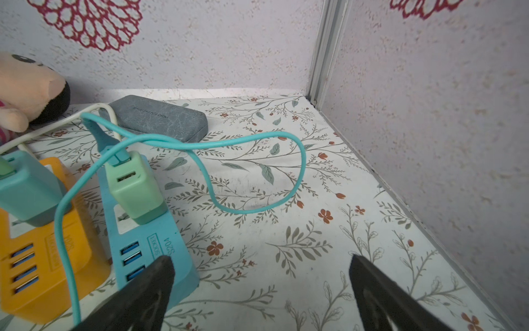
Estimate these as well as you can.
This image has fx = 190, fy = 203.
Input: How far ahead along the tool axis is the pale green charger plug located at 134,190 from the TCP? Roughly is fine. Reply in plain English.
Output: About 2 in, forward only.
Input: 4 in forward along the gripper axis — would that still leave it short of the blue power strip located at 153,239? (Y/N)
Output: N
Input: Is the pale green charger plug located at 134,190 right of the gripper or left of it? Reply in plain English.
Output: Left!
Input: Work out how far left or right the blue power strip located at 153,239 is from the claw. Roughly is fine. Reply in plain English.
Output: It comes to 4 in left.
